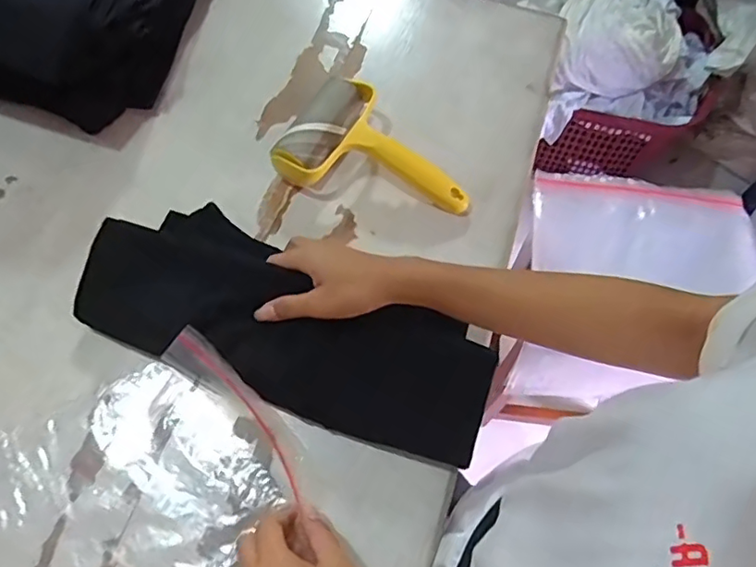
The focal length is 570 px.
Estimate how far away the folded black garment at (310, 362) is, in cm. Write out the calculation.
Edge pixels: (91, 243), (484, 406)
True size ≈ 33.9 cm
Apparent size = √((484 - 91)² + (406 - 243)²) = 425 px
Depth = focal length · true size / apparent size = 570 · 33.9 / 425 = 45.5 cm
